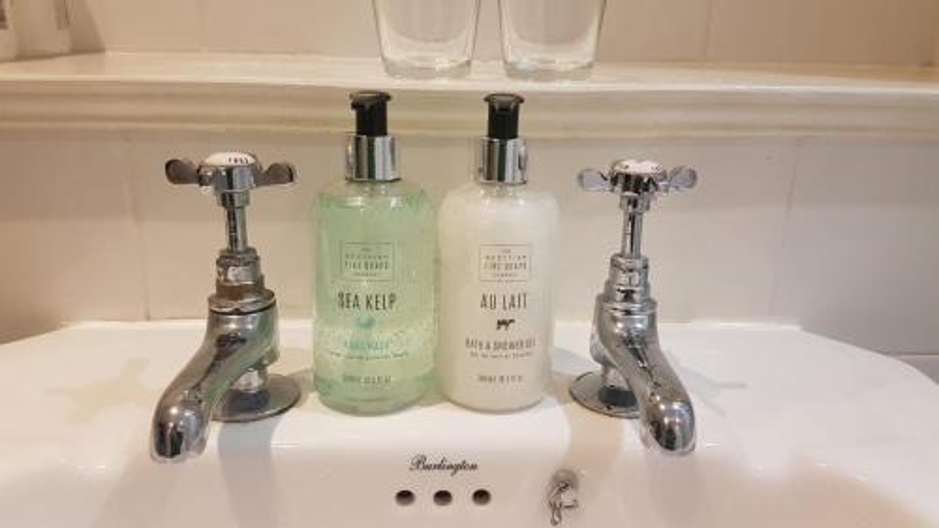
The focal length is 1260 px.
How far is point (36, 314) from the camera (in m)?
0.85
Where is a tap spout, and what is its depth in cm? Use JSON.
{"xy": [211, 380], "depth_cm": 68.4}
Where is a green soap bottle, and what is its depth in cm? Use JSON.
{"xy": [374, 277], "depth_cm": 72.8}
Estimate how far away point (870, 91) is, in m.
0.81
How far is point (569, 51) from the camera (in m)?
0.80
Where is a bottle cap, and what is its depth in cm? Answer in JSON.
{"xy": [502, 141], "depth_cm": 70.9}
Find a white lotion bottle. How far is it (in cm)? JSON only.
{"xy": [496, 275], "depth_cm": 72.4}
